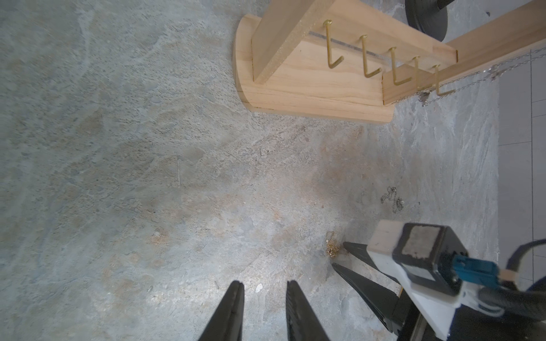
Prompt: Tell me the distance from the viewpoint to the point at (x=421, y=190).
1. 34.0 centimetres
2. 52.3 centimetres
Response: 1. 34.0 centimetres

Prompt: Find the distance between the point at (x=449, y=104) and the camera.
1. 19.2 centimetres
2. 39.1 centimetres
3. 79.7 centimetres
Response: 2. 39.1 centimetres

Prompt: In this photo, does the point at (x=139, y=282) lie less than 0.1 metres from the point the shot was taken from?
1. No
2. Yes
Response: 1. No

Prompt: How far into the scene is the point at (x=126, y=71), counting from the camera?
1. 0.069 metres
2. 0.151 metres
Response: 2. 0.151 metres

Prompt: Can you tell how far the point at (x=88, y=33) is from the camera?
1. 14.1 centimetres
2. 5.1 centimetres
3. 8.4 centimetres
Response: 1. 14.1 centimetres

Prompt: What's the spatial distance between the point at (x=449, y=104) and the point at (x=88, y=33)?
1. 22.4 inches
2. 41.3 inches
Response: 1. 22.4 inches

